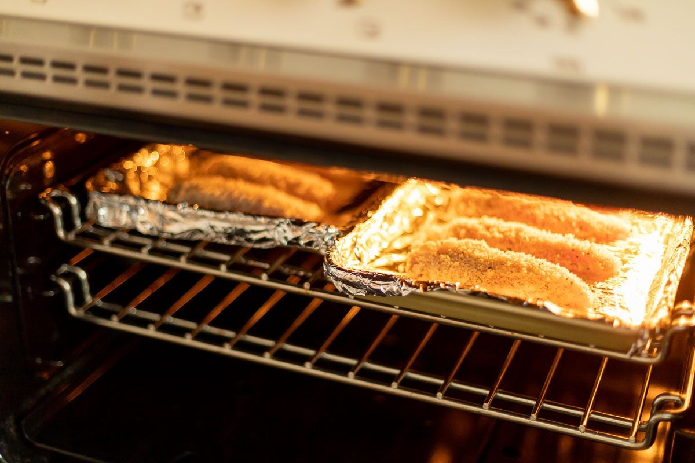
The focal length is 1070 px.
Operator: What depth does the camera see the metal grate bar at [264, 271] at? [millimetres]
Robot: About 745 millimetres
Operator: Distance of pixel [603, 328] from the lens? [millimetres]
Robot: About 610 millimetres
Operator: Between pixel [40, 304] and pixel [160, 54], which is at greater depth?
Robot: Pixel [40, 304]
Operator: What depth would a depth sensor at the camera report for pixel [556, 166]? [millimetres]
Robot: About 516 millimetres
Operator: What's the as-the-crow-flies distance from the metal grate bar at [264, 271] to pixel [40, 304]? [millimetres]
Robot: About 156 millimetres
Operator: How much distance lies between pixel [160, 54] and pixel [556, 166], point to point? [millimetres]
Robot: About 207 millimetres
